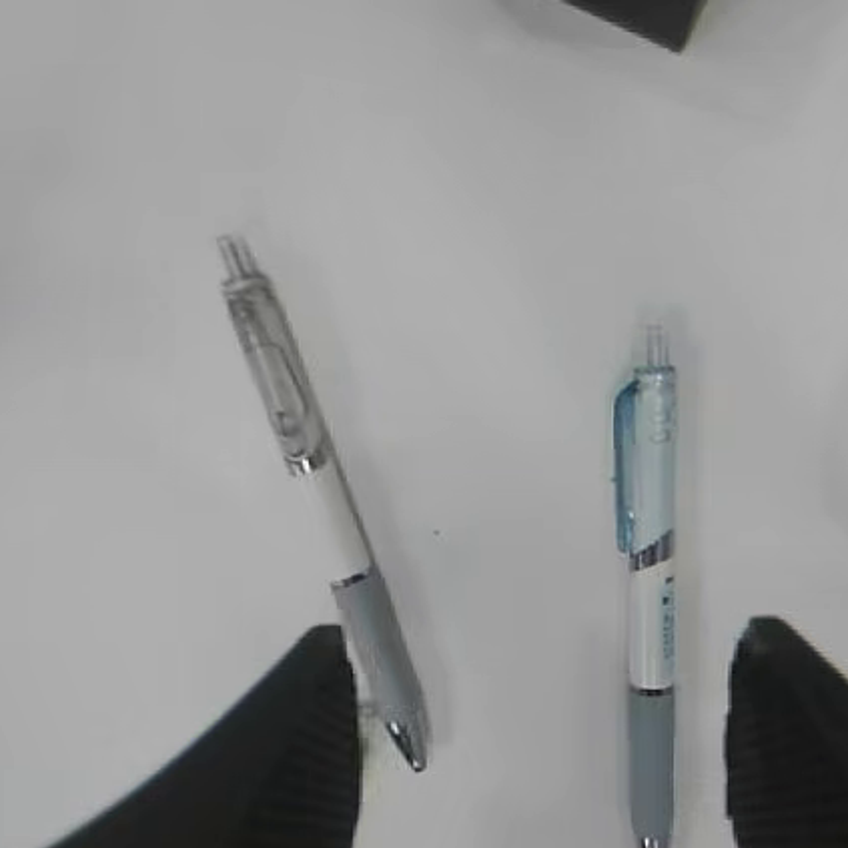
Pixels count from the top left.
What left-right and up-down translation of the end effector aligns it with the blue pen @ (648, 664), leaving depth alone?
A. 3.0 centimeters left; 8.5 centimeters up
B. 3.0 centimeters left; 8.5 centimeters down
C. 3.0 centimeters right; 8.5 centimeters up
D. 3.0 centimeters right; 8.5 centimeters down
D.
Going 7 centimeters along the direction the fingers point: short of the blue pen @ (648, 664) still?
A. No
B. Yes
B.
